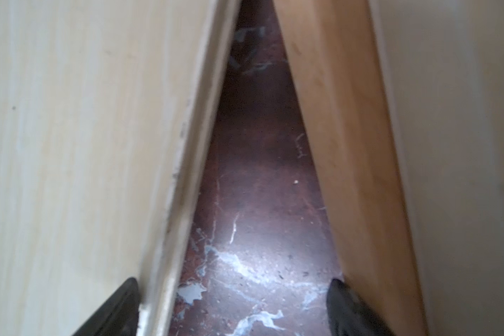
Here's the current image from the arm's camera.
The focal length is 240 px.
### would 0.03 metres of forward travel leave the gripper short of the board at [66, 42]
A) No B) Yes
B)

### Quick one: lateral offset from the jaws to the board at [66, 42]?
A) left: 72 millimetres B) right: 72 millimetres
A)

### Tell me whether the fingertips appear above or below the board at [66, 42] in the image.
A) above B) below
B)

